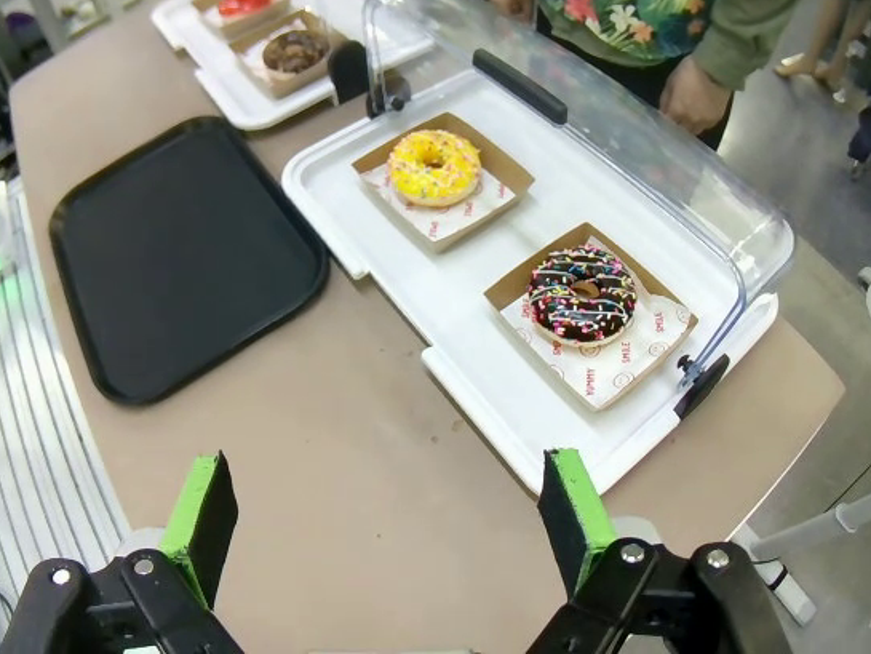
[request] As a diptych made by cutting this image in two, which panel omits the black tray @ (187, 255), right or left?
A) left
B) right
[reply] B)
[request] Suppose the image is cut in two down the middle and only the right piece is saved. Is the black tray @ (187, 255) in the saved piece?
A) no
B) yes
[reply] A)
